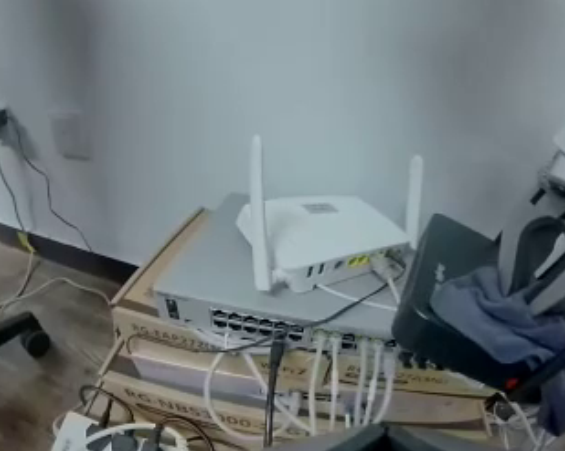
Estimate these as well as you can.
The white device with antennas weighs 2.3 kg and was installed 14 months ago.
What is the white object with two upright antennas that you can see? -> A Wi-Fi router
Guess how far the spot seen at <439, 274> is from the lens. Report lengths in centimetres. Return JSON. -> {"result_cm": 23.1}
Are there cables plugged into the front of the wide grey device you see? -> Yes, several cables are plugged into it.
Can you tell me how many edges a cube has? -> 12 edges
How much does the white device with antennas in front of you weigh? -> 2.3 kg
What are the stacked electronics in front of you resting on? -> Cardboard boxes
